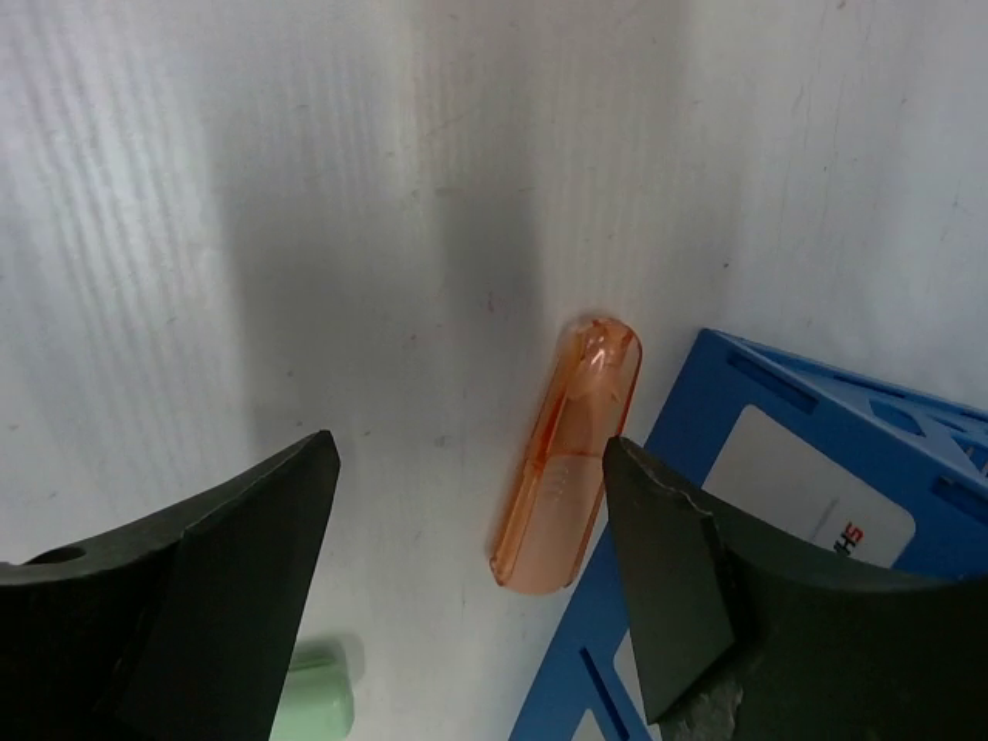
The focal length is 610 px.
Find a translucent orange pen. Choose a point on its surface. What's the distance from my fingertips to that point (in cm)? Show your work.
Where the fingertips would meet: at (468, 447), depth ≈ 14.9 cm
Translucent orange pen: at (568, 457), depth ≈ 16.4 cm
Forward = object depth − fingertip depth = 16.4 − 14.9 = 1.5 cm
Right of the fingertips ≈ 2.6 cm
Down from the fingertips ≈ 0.5 cm
Straight-line distance = √(forward² + right² + down²) = √(1.5² + 2.6² + 0.5²) = 3.0 cm
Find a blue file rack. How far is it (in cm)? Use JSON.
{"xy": [805, 508], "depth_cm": 12.8}
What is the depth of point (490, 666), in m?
0.205
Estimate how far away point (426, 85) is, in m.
0.128
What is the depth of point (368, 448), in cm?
16.0
